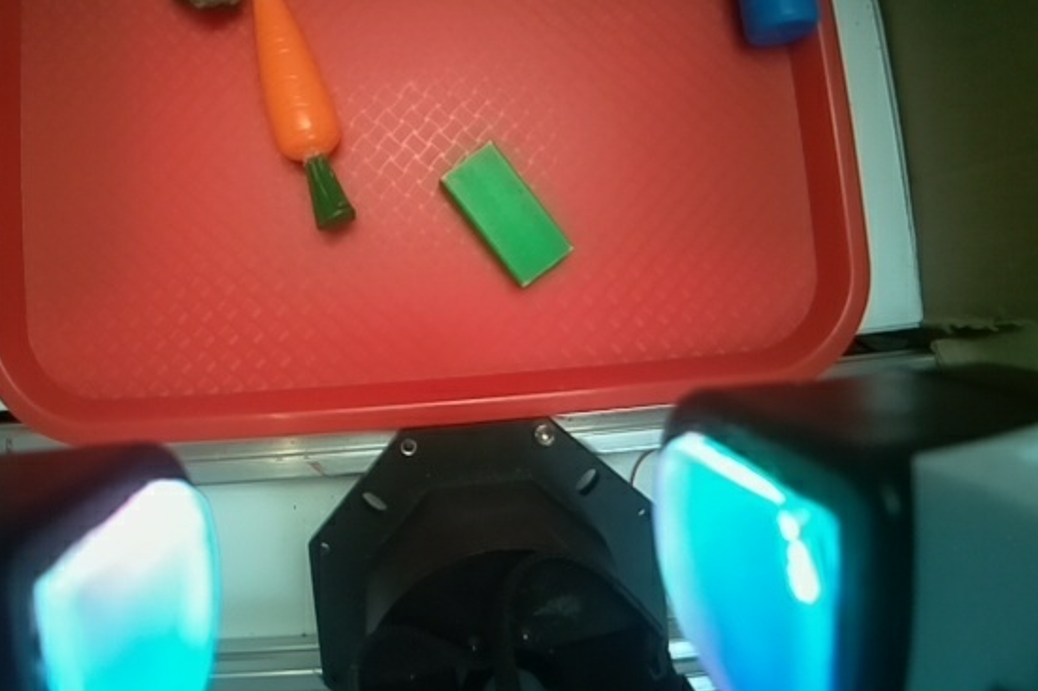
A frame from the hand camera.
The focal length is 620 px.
How wide does the hand have to open to take the green block? Tell me briefly. roughly 3.2cm
Measure longest side of the green block. Tell me briefly. About 6.3cm, I think.
If I drew a straight line from the tray at x=417, y=401 to the green block at x=507, y=215, how long would it be? Tell me briefly. Straight line: 9.2cm.
